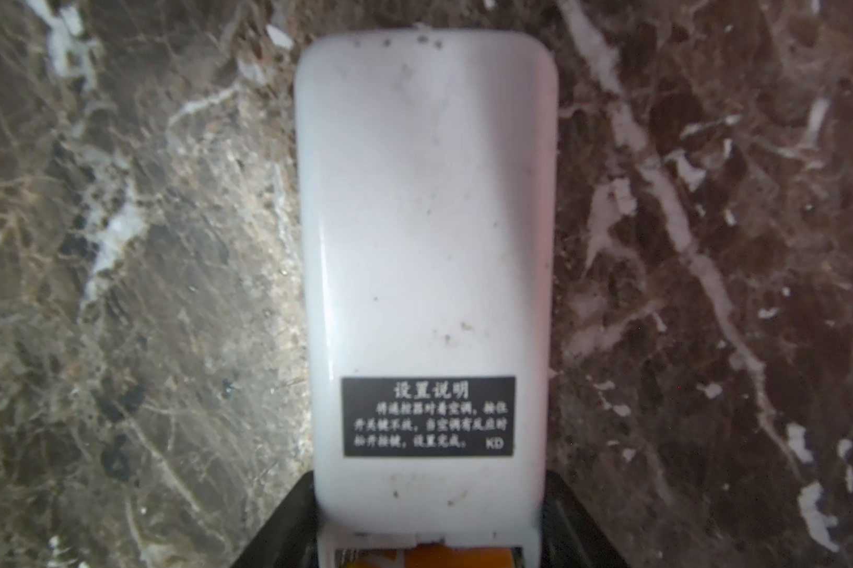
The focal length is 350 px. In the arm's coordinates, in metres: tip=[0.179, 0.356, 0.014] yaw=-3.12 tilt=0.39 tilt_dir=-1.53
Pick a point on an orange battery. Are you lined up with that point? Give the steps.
Orange battery: at (428, 567)
Going straight down, the gripper lands at: (422, 493)
Error right in the picture ≈ 0.002 m
Error up in the picture ≈ -0.008 m
Picture right, in the arm's axes = (cos(yaw), sin(yaw)) = (cos(-3.12), sin(-3.12)) = (-1.000, -0.022)
Picture up, in the arm's axes = (-sin(yaw), cos(yaw)) = (0.022, -1.000)
Move = error right × picture right + error up × picture up = 0.002 × (-1.000, -0.022) + (-0.008) × (0.022, -1.000) = (-0.002, 0.008) m
New position = tip + move = (0.179, 0.356) + (-0.002, 0.008) = (0.177, 0.364) m
Distance to move = √((-0.002)² + 0.008²) = 0.008 m
Lined up (within 0.02 m)? 0.008 < 0.02, so yes
